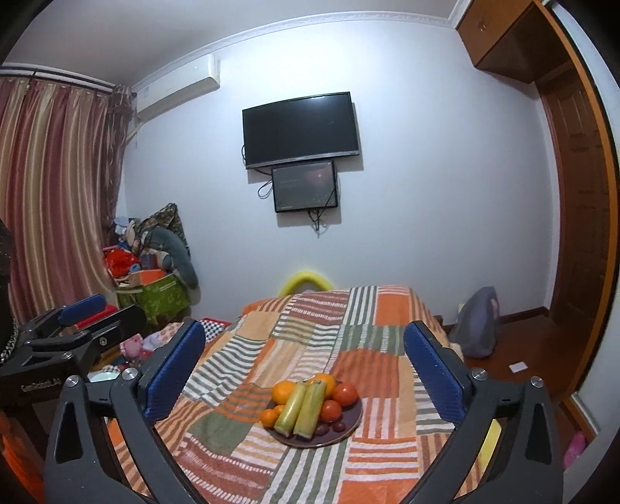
As far as I can tell, the black television near (x=300, y=129) is 1.332 m from the camera.
The distance from the camera to the plate near (x=348, y=426) is 0.342 m.
Of pixel (x=188, y=238) and pixel (x=476, y=299), the shallower in depth is pixel (x=476, y=299).
Pixel (x=316, y=368) is at a depth of 0.553 m.
Pixel (x=367, y=137) is more remote from the camera than pixel (x=307, y=320) by 0.586 m.
